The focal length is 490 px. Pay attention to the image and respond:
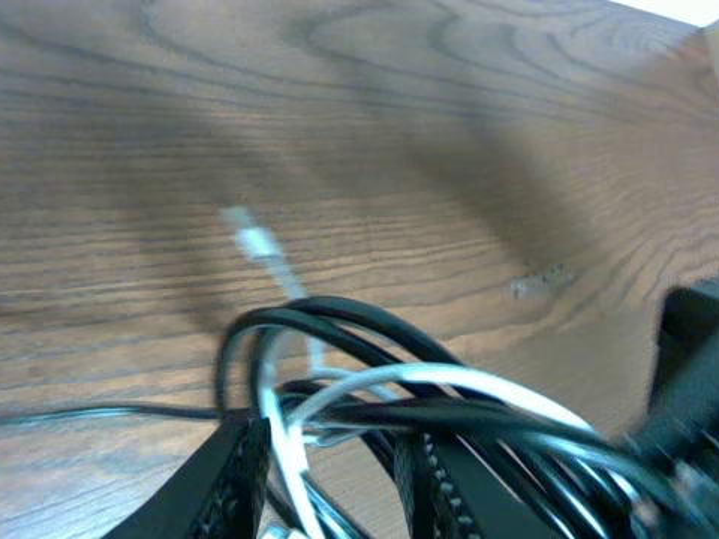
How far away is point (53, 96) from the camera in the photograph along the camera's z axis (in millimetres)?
238

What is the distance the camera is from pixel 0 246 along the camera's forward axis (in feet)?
0.702

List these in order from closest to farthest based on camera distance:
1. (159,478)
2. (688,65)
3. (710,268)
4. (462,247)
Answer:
(159,478) < (462,247) < (710,268) < (688,65)

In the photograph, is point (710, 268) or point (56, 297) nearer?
point (56, 297)

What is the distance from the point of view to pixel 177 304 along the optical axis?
253 mm

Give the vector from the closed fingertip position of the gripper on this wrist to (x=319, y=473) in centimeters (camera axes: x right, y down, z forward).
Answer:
(-1.7, 8.4, 18.4)

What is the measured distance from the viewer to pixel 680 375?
111mm

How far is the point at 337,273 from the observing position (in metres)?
0.311

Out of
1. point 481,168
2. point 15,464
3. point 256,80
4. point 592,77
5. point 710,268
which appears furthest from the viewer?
point 710,268

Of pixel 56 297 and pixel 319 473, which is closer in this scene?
pixel 56 297

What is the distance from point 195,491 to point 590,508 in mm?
70

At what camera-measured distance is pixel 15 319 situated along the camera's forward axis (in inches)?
8.34

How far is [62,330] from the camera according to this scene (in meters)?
0.222

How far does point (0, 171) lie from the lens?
220 mm

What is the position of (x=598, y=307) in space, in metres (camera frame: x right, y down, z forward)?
(0.219, 0.035, 0.458)

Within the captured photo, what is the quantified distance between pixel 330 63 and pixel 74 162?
0.185 metres

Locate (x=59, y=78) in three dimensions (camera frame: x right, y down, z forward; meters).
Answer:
(-0.155, -0.099, 0.242)

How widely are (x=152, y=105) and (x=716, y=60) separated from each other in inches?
31.76

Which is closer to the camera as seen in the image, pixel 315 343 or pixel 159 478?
pixel 159 478

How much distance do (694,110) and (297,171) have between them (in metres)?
0.620

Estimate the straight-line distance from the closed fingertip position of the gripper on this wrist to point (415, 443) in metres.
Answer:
0.017

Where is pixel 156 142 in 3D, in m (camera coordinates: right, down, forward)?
(-0.113, -0.070, 0.263)

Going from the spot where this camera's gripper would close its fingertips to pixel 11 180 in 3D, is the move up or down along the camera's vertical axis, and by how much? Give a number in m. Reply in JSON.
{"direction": "up", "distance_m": 0.076}

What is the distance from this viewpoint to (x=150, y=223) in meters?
0.253

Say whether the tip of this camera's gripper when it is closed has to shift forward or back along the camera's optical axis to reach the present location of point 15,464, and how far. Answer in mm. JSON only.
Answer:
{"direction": "forward", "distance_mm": 107}

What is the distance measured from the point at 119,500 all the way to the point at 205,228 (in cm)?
14.3

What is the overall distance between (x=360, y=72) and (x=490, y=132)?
13.3 centimetres
